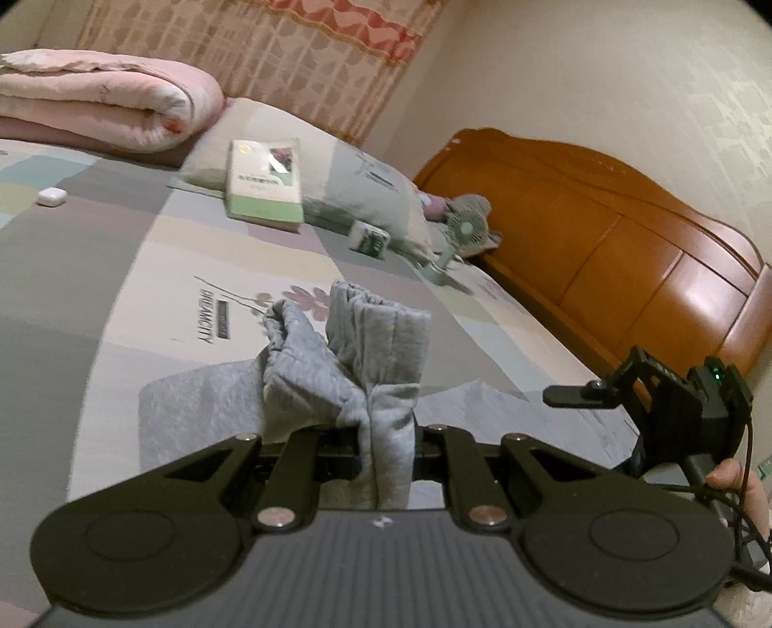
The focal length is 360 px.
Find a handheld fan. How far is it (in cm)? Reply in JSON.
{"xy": [463, 232], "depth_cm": 85.4}
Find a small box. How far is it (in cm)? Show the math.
Location: (369, 239)
Edges: (349, 233), (388, 246)
Size in pixels = sqrt((388 - 349)**2 + (246 - 233)**2) = 41 px
Real size ~ 9.3 cm
Depth = focal length * real size / size in pixels = 360 * 9.3 / 41 = 81.7 cm
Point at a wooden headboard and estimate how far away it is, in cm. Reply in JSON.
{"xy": [603, 232], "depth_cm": 99.3}
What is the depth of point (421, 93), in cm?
226.9
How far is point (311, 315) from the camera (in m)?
0.483
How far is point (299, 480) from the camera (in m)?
0.074
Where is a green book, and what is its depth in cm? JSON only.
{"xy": [263, 181], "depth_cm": 71.8}
